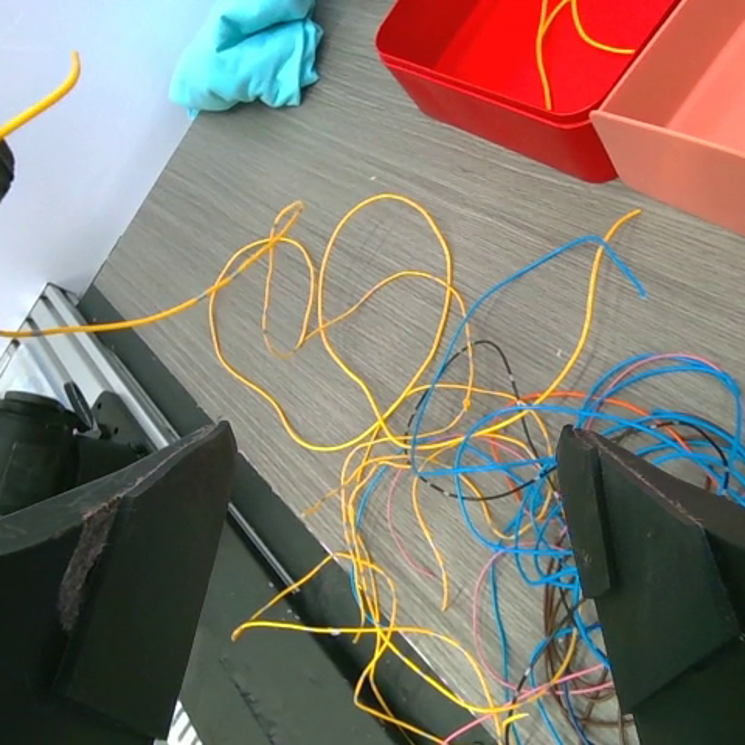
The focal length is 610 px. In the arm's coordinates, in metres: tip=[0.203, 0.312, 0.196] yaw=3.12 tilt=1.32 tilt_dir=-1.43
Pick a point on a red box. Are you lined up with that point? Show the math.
Red box: pixel (461, 55)
Where the gripper would land, going straight down: (599, 532)
Gap right in the image ≈ -0.053 m
Gap up in the image ≈ 0.331 m
Image right, in the arm's axes = (cos(yaw), sin(yaw)) = (cos(3.12), sin(3.12)) = (-1.000, 0.022)
Image up, in the arm's axes = (-sin(yaw), cos(yaw)) = (-0.022, -1.000)
Move = gap right · image right + gap up · image up = -0.053 · (-1.000, 0.022) + 0.331 · (-0.022, -1.000) = (0.046, -0.332) m
Target = tip + move = (0.203, 0.312) + (0.046, -0.332) = (0.249, -0.020) m
Distance to move = √(0.046² + (-0.332)²) = 0.335 m
Lined up (within 0.02 m)? 0.335 ≥ 0.02, so no
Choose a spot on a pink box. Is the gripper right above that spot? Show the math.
Pink box: pixel (713, 123)
Where the gripper would land, going straight down: (599, 532)
Gap right in the image ≈ 0.086 m
Gap up in the image ≈ 0.202 m
Image right, in the arm's axes = (cos(yaw), sin(yaw)) = (cos(3.12), sin(3.12)) = (-1.000, 0.022)
Image up, in the arm's axes = (-sin(yaw), cos(yaw)) = (-0.022, -1.000)
Move = gap right · image right + gap up · image up = 0.086 · (-1.000, 0.022) + 0.202 · (-0.022, -1.000) = (-0.090, -0.200) m
Target = tip + move = (0.203, 0.312) + (-0.090, -0.200) = (0.113, 0.112) m
Distance to move = √((-0.090)² + (-0.200)²) = 0.219 m
Lined up (within 0.02 m)? 0.219 ≥ 0.02, so no
